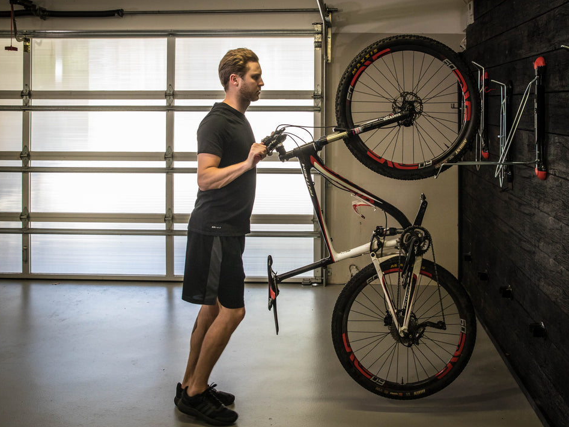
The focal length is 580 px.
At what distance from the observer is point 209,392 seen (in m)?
2.70

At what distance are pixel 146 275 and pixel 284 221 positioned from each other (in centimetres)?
134

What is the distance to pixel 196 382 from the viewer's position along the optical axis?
266 cm

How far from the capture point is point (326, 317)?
4.20 m

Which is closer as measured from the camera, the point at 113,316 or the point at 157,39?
the point at 113,316

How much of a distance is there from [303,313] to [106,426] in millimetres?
1920

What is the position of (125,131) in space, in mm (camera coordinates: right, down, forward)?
(-1421, -730, 5207)

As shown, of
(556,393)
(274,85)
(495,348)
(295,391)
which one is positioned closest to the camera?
(556,393)

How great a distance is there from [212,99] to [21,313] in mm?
2313

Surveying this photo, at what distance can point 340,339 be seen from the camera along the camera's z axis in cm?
267

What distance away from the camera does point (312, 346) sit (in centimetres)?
361

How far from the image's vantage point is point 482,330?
389cm

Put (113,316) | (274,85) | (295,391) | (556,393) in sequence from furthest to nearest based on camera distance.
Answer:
1. (274,85)
2. (113,316)
3. (295,391)
4. (556,393)

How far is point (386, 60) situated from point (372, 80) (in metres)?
0.22

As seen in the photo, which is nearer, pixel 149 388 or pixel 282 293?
pixel 149 388

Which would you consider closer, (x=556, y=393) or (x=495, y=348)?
(x=556, y=393)

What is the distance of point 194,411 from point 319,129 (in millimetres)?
2951

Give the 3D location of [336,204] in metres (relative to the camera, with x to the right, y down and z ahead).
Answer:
(0.46, -0.08, 5.11)

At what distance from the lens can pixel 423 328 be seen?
262 centimetres

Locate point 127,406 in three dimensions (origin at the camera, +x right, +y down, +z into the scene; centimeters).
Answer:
(-75, 93, 282)

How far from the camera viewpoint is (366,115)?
5.07 meters

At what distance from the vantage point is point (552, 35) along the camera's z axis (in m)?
2.51

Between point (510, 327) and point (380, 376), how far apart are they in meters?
0.80
